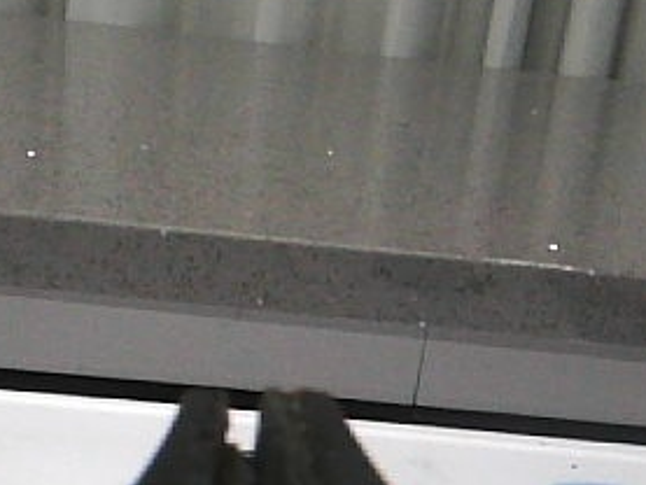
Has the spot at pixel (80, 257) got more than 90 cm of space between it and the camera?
no
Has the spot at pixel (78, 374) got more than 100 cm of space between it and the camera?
no
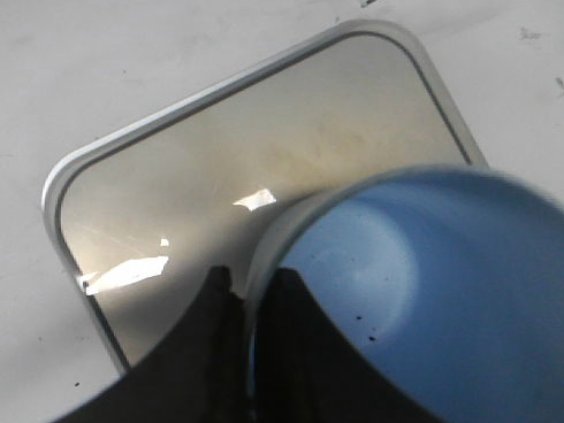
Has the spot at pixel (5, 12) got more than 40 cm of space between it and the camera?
no
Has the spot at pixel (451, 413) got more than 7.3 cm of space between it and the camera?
yes
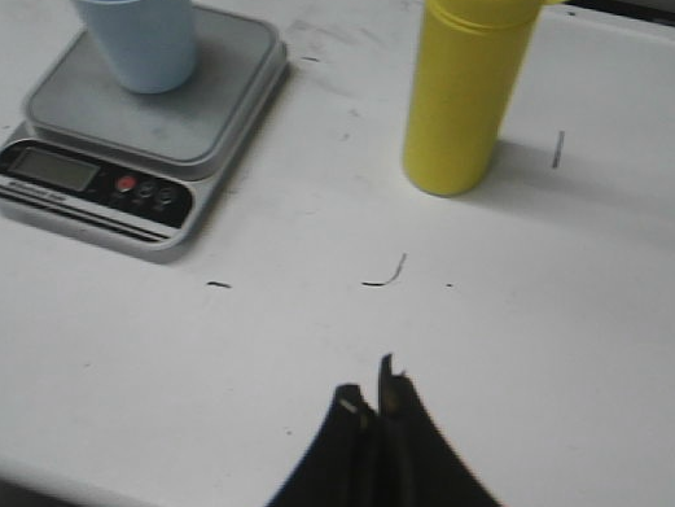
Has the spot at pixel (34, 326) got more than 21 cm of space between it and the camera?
yes
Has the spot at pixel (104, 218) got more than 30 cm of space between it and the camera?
yes
